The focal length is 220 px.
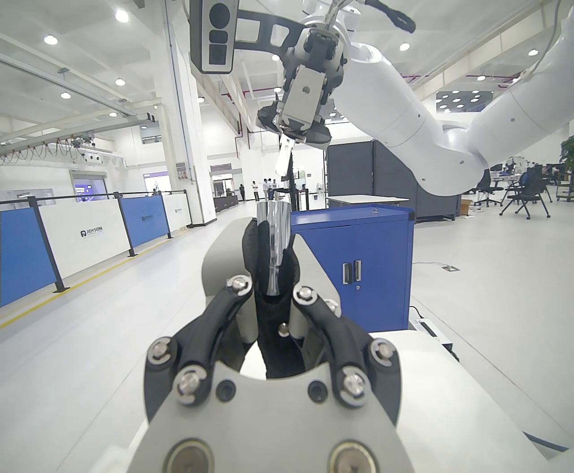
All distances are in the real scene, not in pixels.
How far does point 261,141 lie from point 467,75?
249.96 inches

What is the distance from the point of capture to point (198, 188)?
227.30 inches

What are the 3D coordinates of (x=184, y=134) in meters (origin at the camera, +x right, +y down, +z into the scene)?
(-2.162, -2.546, 5.072)

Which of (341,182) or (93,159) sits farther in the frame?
(93,159)

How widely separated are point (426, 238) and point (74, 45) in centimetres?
728.4

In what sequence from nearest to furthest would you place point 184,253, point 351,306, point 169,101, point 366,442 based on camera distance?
point 366,442
point 351,306
point 184,253
point 169,101

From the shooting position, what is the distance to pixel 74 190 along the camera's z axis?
4993 millimetres

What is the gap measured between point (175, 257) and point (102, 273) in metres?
1.03

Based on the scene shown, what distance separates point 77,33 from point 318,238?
599.4 cm

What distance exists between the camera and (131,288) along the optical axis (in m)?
2.44

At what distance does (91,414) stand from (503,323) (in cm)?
249.6

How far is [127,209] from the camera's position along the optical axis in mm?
3779

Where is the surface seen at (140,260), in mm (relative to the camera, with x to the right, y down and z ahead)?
(-2257, 346, 3549)

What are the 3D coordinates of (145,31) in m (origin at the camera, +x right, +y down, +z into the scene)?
(-2.597, -4.212, 3.952)

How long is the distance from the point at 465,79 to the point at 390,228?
27.590 ft

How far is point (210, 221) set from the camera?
641.4cm

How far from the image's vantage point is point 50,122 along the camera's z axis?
4.58 meters

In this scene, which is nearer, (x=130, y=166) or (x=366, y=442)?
(x=366, y=442)

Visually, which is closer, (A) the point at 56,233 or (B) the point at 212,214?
(A) the point at 56,233

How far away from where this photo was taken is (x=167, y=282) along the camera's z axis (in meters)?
2.54

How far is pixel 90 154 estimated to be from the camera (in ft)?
17.84

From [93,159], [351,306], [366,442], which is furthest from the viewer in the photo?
[93,159]

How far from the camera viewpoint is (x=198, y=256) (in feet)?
11.40
